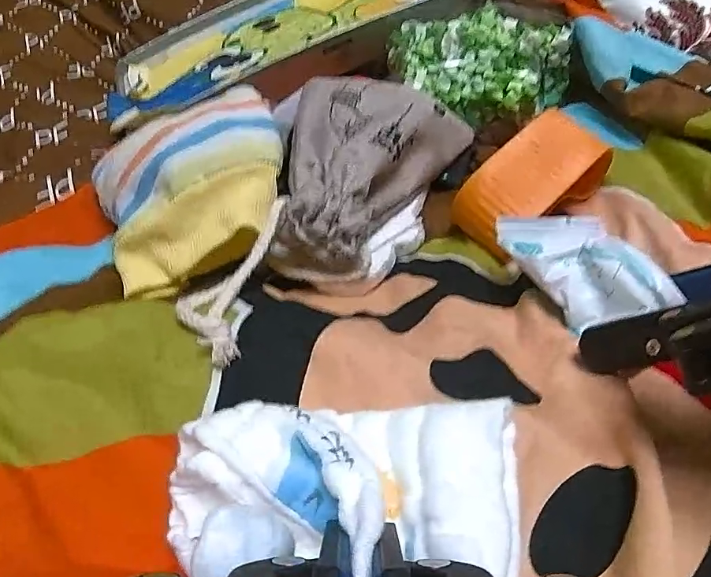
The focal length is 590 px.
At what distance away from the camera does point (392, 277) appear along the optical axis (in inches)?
11.62

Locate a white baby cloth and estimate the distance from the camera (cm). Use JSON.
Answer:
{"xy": [433, 468], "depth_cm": 16.7}

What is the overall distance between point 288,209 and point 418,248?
75 millimetres

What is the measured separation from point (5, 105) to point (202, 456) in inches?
20.52

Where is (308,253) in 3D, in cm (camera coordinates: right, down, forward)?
(-2.2, -1.7, 28.5)

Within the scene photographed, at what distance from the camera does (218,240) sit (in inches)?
10.90

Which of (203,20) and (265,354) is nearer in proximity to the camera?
(265,354)

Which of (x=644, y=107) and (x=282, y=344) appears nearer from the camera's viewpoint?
(x=282, y=344)

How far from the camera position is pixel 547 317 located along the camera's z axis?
25.0 centimetres

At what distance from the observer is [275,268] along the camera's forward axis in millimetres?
303

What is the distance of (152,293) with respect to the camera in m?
0.29

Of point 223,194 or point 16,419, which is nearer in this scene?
point 16,419

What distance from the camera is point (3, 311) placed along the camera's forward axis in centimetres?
28.4

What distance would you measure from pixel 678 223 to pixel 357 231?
0.18 metres

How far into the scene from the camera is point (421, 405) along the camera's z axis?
0.651 ft

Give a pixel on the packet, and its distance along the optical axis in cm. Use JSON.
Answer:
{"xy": [584, 270], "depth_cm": 24.4}

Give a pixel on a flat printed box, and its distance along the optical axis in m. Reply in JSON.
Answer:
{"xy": [307, 19], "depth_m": 0.578}

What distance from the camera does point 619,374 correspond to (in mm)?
209

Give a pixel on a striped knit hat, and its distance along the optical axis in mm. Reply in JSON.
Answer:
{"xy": [188, 183], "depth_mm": 283}

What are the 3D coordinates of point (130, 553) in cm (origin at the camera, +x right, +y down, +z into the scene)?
(-7.6, 8.5, 17.0)

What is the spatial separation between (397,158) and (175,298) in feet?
0.44
